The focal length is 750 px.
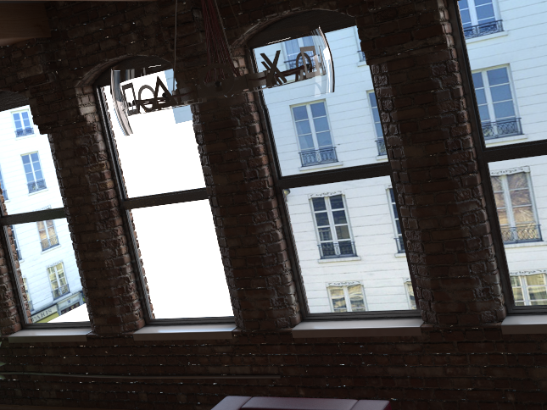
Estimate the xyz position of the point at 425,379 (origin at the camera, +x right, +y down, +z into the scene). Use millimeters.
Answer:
(981, 1124, 4976)

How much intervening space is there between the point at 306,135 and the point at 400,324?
141cm

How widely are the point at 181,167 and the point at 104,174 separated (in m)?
0.69

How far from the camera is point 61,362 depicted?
6.62 m

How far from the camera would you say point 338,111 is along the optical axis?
5.03m

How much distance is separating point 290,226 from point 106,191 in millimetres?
1615

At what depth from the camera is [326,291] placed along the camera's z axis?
17.7 feet

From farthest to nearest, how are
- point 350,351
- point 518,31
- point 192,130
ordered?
point 192,130
point 350,351
point 518,31

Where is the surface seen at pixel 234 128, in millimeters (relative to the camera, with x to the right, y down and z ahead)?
(-273, -537, 5235)

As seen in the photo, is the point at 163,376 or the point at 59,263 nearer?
the point at 163,376

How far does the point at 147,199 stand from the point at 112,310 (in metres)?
0.97

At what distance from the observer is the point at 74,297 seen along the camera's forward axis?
6.62 metres

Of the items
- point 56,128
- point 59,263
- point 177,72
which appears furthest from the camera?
point 59,263

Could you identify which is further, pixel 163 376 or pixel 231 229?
pixel 163 376

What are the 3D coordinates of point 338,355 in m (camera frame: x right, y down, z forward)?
(0.45, 1.02, 5.25)

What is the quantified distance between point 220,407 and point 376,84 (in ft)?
7.17

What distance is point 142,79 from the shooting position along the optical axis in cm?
238

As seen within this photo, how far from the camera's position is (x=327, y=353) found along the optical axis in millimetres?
5304

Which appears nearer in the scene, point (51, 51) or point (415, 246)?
point (415, 246)

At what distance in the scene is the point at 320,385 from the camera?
538cm

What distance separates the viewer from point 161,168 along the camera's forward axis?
587 cm

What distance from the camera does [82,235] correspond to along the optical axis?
6167 millimetres

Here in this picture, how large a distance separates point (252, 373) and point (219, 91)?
3.70 metres
